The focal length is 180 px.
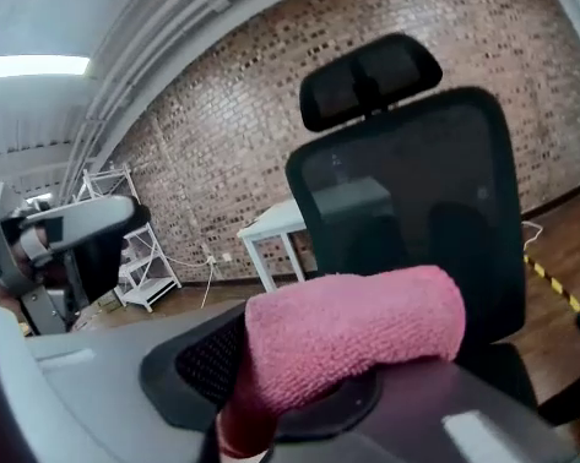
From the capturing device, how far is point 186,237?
1.958 metres

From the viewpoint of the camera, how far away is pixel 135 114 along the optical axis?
1.474m

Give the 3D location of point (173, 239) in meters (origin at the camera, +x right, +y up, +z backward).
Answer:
(-1.460, -0.126, -2.052)

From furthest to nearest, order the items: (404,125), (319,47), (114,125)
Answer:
1. (114,125)
2. (319,47)
3. (404,125)

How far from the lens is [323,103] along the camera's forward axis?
39.5 centimetres

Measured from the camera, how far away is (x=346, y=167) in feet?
1.314

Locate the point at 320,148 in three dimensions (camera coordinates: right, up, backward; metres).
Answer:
(0.079, 0.203, -0.429)

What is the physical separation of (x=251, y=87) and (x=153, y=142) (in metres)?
1.324

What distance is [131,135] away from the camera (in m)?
1.632

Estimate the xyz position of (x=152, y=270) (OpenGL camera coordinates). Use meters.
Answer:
(-2.159, -0.670, -2.452)

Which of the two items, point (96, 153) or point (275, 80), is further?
point (96, 153)

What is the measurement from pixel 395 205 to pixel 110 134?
335.1cm

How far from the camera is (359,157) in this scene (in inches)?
15.09

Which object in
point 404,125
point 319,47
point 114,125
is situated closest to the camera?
point 404,125

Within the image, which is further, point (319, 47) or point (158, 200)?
point (158, 200)

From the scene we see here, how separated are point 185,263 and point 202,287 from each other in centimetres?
38.3

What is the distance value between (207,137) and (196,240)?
1.138 meters

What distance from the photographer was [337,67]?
0.347 meters

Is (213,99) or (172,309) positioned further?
(172,309)

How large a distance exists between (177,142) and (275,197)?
1.179m

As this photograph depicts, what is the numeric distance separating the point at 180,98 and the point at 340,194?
1886 mm

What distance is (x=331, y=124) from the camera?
1.413 ft

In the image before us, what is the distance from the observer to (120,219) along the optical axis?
102 mm
